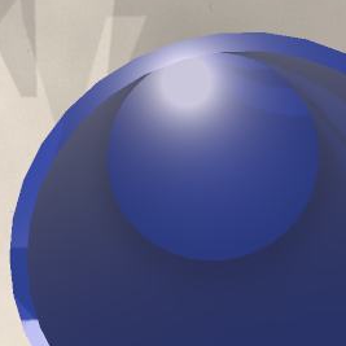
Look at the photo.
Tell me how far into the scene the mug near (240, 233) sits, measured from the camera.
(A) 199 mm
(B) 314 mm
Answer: (A) 199 mm
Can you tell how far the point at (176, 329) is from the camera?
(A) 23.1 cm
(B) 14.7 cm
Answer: (B) 14.7 cm
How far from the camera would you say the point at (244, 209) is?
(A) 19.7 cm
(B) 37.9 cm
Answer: (A) 19.7 cm
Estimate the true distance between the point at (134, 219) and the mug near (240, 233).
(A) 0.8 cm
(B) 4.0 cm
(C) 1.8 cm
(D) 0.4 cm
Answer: (B) 4.0 cm
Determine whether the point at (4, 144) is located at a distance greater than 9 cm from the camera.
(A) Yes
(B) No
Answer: (A) Yes
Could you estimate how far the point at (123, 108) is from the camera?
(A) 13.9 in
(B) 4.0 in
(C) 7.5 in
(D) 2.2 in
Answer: (C) 7.5 in
